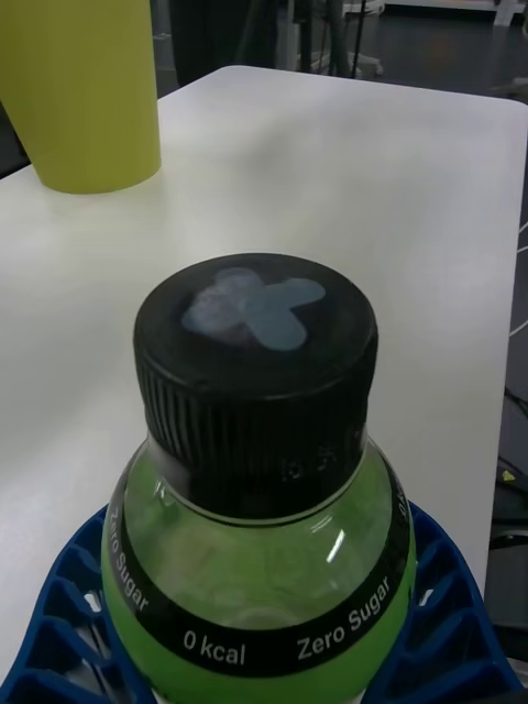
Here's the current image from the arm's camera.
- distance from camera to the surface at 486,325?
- 14.5 in
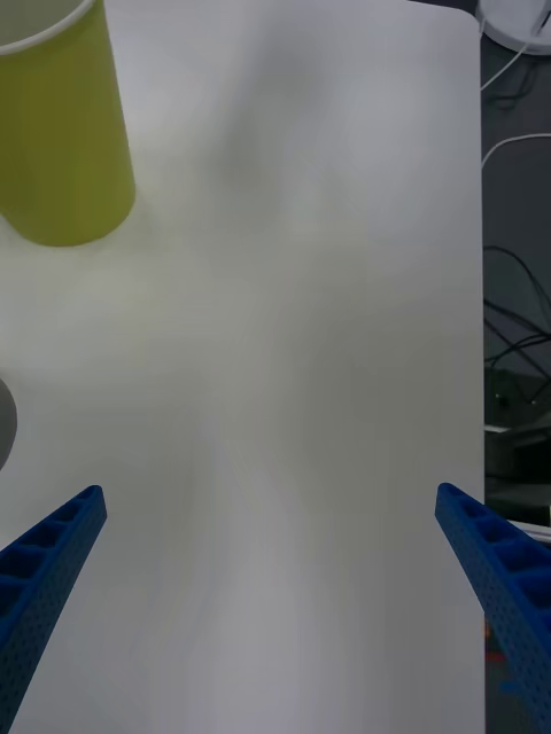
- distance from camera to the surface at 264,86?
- 26.0 in
